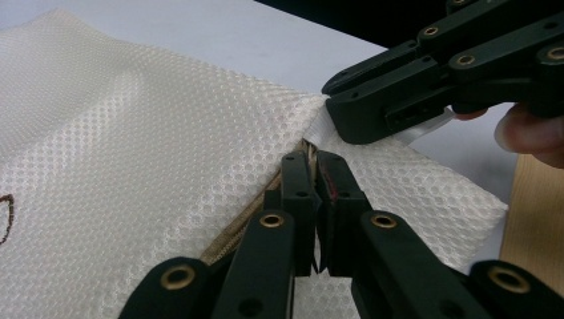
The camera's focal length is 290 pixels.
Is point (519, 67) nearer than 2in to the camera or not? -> no
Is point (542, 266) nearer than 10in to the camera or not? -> yes
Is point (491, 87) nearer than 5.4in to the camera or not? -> yes
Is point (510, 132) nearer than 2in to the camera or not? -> no
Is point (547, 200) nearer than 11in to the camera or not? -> yes
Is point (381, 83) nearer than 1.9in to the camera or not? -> no
